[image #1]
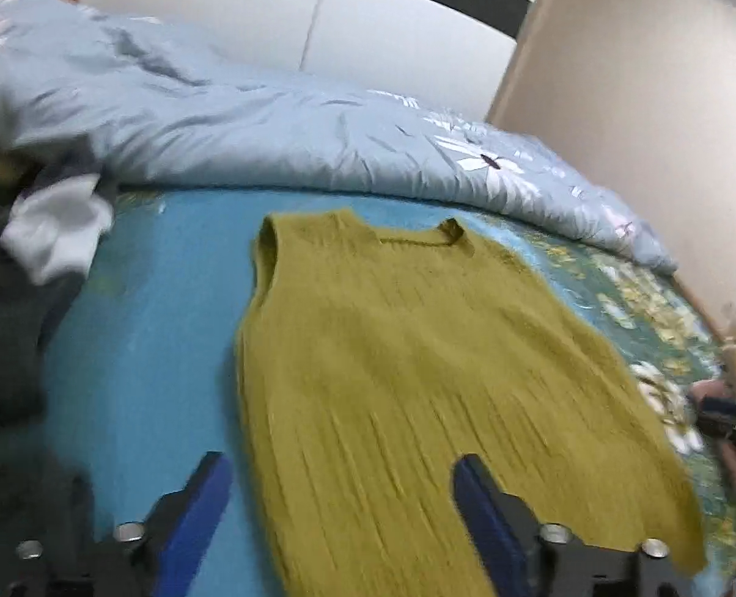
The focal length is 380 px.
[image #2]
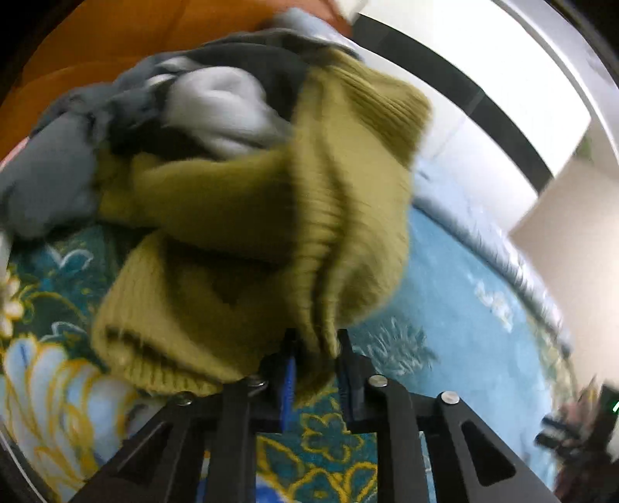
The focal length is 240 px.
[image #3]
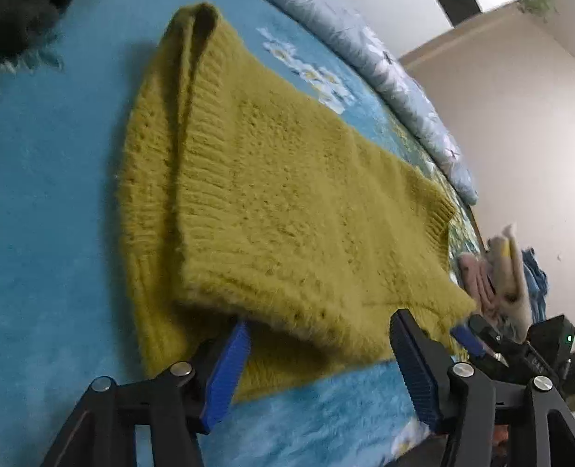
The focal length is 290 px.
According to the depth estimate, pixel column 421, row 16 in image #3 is 1395 millimeters from the camera.
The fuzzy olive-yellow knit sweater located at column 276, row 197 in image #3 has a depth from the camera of 174 millimeters.
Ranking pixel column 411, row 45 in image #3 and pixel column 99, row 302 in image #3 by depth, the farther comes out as pixel column 411, row 45 in image #3.
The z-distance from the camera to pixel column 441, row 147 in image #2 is 1417 millimeters.
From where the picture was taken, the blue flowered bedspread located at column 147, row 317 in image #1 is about 271 millimeters away.
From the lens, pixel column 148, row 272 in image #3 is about 115 millimeters away.
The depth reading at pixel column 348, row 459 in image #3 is 150 millimeters.
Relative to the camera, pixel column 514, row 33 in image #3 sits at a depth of 1913 millimeters.
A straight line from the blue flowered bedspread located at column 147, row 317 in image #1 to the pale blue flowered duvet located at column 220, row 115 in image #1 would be 367 millimeters long.
